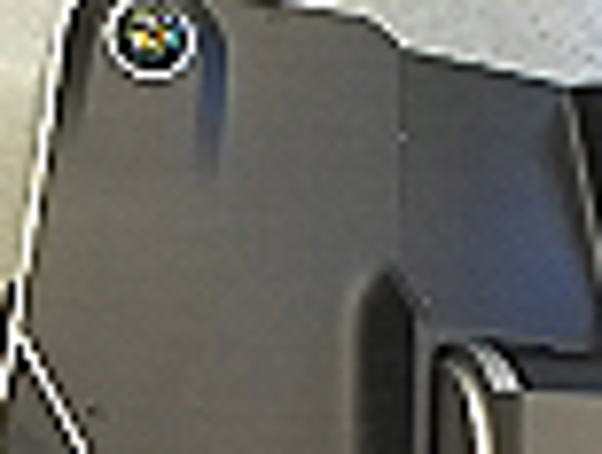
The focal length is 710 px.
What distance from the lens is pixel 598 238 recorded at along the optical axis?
1.821 feet

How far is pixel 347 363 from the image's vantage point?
42.8 centimetres

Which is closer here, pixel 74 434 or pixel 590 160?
pixel 74 434

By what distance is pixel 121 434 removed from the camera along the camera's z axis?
0.394m

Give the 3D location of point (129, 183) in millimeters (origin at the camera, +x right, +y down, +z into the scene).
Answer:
(-102, -25, 440)

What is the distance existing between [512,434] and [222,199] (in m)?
0.223

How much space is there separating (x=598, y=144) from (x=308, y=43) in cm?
26.2

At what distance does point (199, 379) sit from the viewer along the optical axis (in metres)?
0.412

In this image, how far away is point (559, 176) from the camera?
0.578 meters

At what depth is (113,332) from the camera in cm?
41.2

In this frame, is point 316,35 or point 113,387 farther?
point 316,35

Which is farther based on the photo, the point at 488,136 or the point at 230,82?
the point at 488,136

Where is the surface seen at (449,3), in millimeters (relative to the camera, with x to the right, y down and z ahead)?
(186, -277, 886)

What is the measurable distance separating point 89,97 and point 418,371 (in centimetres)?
25.6

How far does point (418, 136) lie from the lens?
54.5cm

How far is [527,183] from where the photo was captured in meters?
0.565

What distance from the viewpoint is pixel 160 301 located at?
1.389ft

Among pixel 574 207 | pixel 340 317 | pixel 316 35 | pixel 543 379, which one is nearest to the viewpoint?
pixel 543 379

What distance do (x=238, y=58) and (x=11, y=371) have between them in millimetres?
237

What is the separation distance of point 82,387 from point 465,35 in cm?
67.0

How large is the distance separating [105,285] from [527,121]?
0.372 metres

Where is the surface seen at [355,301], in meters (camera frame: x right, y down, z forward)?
(0.035, 0.047, 0.443)

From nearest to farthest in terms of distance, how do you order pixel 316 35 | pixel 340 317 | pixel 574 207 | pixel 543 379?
pixel 543 379
pixel 340 317
pixel 316 35
pixel 574 207
